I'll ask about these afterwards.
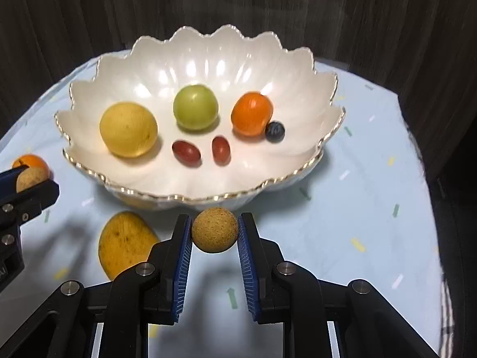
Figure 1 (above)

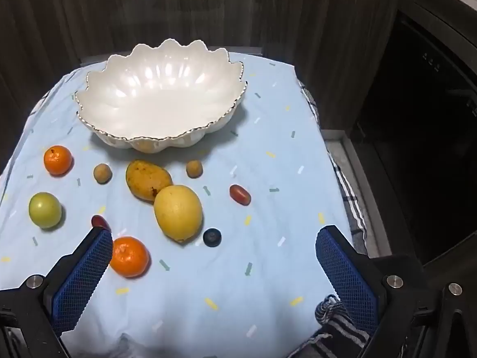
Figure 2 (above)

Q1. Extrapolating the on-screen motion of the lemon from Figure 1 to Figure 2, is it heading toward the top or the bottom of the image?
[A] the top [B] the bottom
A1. B

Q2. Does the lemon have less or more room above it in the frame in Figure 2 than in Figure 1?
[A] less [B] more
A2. B

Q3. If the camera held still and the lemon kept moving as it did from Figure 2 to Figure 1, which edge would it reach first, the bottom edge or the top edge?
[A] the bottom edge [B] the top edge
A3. B

